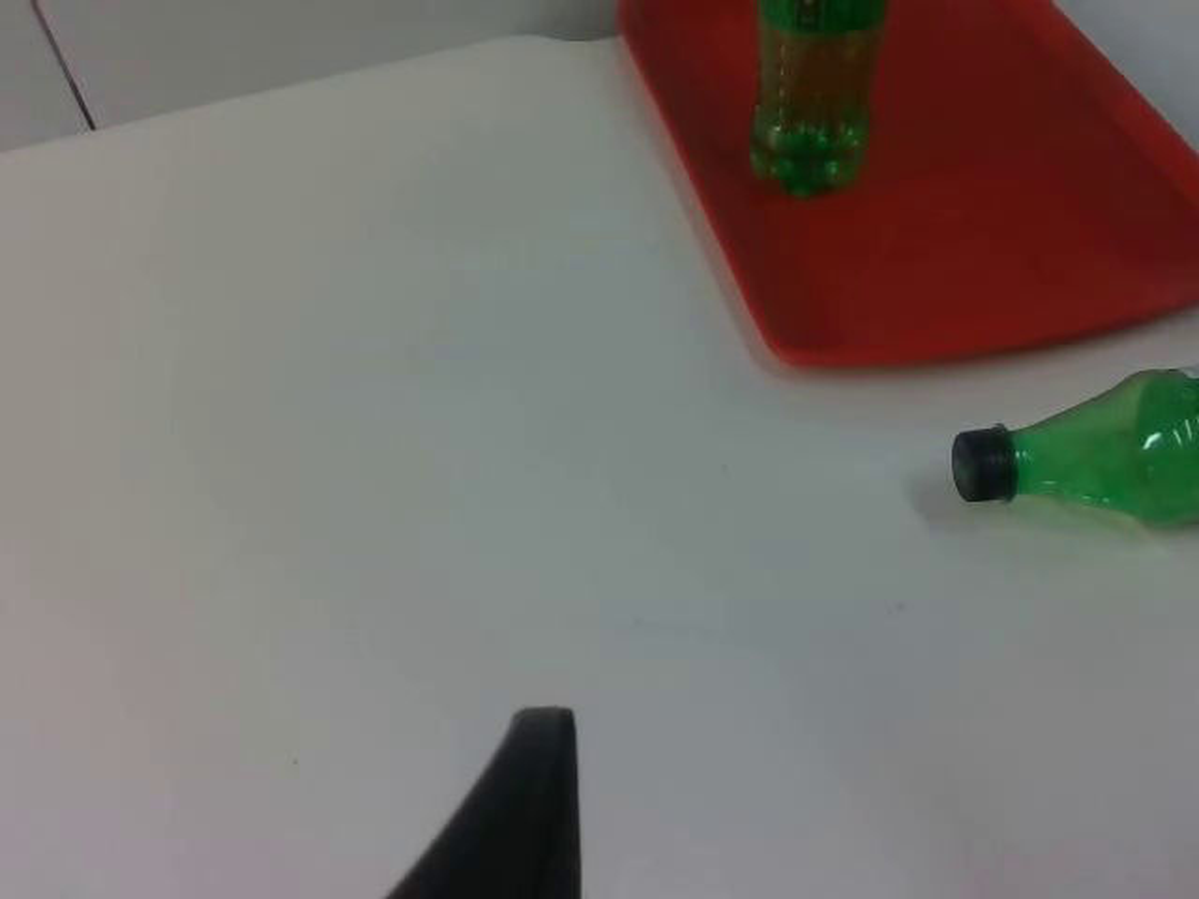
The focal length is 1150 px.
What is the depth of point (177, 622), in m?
0.47
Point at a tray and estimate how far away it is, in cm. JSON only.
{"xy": [1021, 210], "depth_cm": 60.3}
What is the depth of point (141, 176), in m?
0.67
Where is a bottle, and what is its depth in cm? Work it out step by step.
Position in the image: (817, 51)
Edges: (760, 94), (868, 99)
Apparent span = √((868 − 760)² + (99 − 94)²) = 108 px
True span ≈ 5.5 cm
Depth = focal length × true span ÷ apparent span = 1150 × 5.5 ÷ 108 = 58.6 cm
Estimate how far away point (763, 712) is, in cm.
43.2
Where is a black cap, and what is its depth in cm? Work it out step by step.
Position in the image: (984, 454)
Edges: (981, 431), (987, 500)
Apparent span = √((987 − 981)² + (500 − 431)²) = 69 px
True span ≈ 2.8 cm
Depth = focal length × true span ÷ apparent span = 1150 × 2.8 ÷ 69 = 46.7 cm
